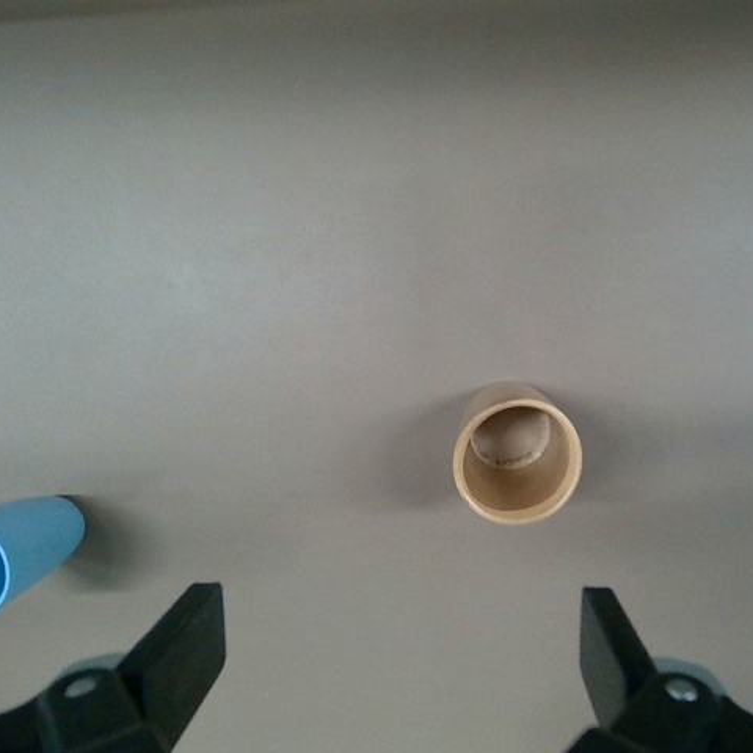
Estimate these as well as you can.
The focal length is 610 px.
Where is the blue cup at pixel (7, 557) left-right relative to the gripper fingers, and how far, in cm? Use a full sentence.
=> To line the gripper up with the blue cup at pixel (7, 557), it needs to move 30.6 centimeters left.
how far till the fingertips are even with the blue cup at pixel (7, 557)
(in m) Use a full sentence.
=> Along the gripper's pointing direction, the blue cup at pixel (7, 557) lies ahead of the fingertips by 0.264 meters.
